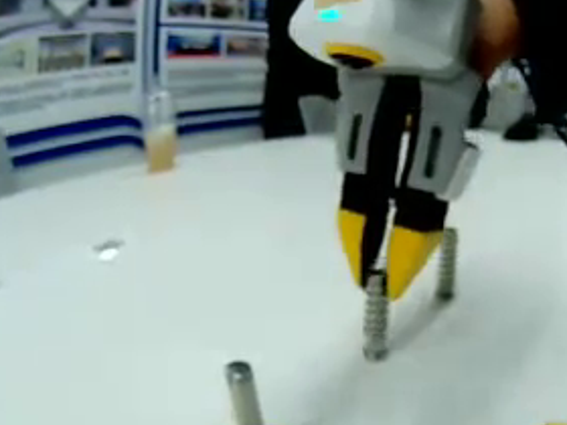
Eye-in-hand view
> What's the depth to the bare pin at (239, 395) in inches?
6.3 inches
> What's the depth to pixel (468, 120) in inches?
7.5 inches
> What's the depth to pixel (65, 256) in inches?
18.3 inches
> What's the depth to pixel (73, 25) in inches?
71.8 inches
> What's the depth to pixel (325, 219) in inches?
21.0 inches
